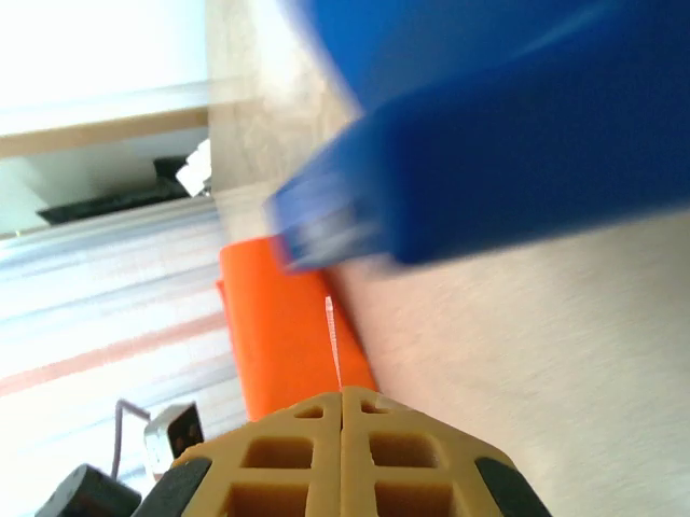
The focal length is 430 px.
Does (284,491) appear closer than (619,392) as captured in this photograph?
Yes

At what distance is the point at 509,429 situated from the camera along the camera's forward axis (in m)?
0.14

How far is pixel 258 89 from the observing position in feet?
1.07

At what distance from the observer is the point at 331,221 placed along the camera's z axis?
0.146 ft

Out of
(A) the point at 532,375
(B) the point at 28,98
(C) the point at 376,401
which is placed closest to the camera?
(C) the point at 376,401

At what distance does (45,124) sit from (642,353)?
746 millimetres

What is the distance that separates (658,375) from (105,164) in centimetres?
371.8

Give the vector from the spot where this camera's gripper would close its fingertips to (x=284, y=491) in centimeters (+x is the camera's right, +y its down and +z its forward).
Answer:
(-0.9, 0.0, -3.4)

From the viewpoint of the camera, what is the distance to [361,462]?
0.06 metres

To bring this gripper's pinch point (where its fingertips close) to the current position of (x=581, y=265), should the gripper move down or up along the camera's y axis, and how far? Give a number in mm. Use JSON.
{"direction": "up", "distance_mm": 32}

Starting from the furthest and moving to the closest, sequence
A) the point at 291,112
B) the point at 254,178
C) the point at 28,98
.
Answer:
1. the point at 28,98
2. the point at 254,178
3. the point at 291,112

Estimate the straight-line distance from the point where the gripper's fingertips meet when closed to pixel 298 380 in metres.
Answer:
0.14

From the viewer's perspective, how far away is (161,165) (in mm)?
3520

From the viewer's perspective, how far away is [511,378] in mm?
134

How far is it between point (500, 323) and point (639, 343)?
0.04m

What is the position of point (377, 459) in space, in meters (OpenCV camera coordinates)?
(0.006, 0.035, 0.073)

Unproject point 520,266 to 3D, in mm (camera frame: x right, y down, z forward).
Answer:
(49, 3, 117)

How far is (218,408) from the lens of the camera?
83.6 centimetres

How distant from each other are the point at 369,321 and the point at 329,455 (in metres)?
0.17

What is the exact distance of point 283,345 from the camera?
228mm

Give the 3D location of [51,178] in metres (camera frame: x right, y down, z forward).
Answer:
(-2.184, -0.583, 3.155)

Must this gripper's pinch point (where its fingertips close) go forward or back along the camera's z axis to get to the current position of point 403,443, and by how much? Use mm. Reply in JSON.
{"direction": "back", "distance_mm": 21}

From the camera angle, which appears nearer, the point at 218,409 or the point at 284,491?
the point at 284,491

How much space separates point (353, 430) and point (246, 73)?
0.34 meters

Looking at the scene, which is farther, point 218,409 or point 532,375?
point 218,409

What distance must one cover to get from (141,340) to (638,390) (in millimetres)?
875

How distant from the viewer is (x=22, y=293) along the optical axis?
2.583ft
